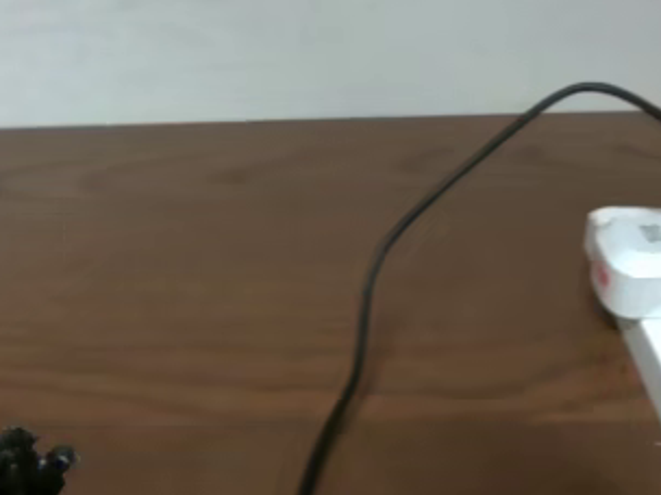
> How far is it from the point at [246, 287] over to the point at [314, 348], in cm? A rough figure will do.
~7 cm
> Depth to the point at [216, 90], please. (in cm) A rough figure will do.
~61 cm
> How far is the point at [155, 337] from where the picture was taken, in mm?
~384 mm
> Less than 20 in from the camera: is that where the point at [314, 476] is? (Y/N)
Y
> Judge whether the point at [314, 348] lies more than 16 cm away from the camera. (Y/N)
Y
